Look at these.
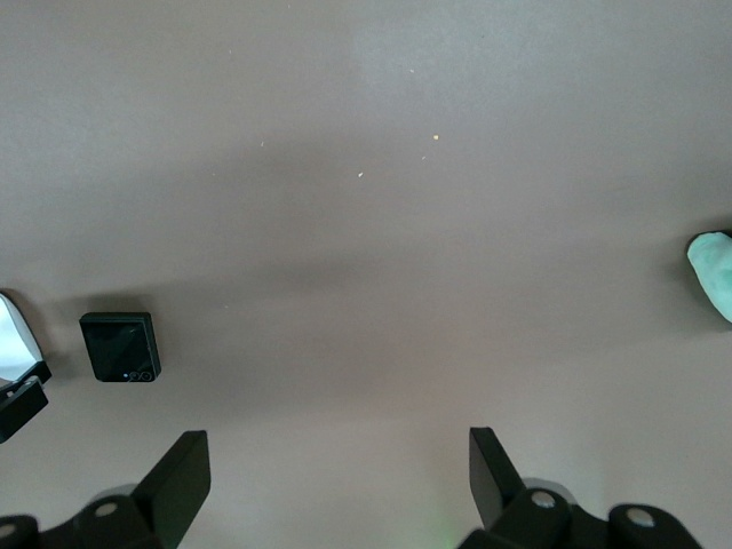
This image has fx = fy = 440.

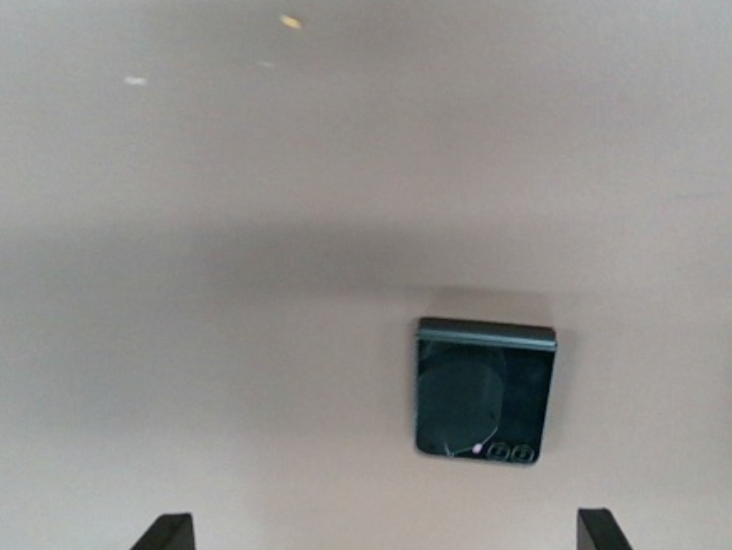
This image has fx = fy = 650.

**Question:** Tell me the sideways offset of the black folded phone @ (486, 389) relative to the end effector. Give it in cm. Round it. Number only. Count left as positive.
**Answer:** -4

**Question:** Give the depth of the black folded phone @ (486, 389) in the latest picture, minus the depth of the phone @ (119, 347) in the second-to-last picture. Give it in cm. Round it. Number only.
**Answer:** -15

